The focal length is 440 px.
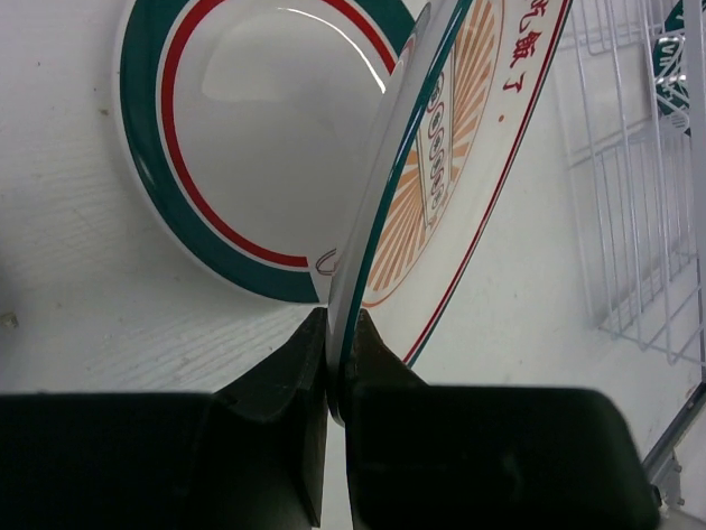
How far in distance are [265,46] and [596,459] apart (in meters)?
0.255

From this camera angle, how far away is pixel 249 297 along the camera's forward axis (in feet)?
0.798

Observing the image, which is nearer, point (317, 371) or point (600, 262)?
point (317, 371)

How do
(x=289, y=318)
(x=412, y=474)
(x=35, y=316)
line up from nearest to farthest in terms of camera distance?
1. (x=412, y=474)
2. (x=35, y=316)
3. (x=289, y=318)

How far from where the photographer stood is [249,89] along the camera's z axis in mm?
235

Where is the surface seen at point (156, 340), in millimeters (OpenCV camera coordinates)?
(-97, 37, 215)

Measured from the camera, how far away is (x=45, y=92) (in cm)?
18.3

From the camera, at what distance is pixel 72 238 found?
7.56 inches

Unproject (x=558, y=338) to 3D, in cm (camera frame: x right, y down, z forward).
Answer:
(20.7, 7.5, 43.7)

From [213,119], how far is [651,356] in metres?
0.625

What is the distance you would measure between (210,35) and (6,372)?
181 mm

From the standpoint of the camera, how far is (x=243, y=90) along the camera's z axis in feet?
0.764

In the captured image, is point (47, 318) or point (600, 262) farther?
point (600, 262)

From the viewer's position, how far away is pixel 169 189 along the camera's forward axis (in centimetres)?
20.2

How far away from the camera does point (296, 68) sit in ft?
0.821

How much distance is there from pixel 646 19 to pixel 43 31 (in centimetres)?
59.0

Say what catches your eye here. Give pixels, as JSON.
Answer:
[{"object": "orange sunburst", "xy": [443, 163]}]

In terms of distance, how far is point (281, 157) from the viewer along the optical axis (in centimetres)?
24.9
